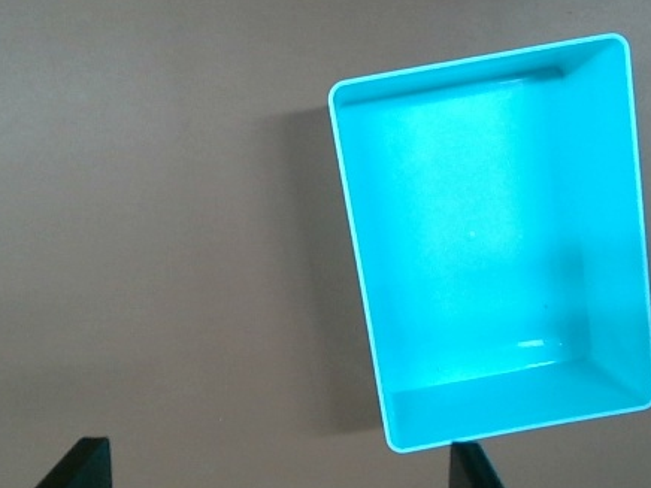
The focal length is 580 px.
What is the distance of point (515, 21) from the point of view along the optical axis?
547 mm

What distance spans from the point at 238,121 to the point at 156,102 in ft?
0.264

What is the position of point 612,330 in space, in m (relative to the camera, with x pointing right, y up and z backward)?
(0.272, -0.082, -0.544)

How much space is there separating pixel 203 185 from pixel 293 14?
184 millimetres

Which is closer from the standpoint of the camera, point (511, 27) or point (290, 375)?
point (511, 27)

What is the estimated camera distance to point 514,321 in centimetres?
59.1

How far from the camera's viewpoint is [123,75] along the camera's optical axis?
1.798ft

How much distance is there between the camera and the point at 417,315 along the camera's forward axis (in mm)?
588

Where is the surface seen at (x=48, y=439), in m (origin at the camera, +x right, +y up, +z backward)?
(-0.291, -0.206, -0.602)

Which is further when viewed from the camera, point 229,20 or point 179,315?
point 179,315

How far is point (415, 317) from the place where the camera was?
58.8 cm

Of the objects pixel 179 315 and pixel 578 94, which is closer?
pixel 578 94

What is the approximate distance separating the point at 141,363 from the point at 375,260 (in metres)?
0.262

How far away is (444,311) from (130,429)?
1.143ft

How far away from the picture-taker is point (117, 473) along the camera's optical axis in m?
0.609

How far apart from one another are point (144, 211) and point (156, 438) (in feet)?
0.784

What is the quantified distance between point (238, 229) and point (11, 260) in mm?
230

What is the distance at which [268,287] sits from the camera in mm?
582

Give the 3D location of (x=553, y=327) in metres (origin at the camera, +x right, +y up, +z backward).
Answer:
(0.234, -0.086, -0.593)

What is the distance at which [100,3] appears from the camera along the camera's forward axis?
538 mm

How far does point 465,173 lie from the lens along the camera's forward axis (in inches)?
22.34
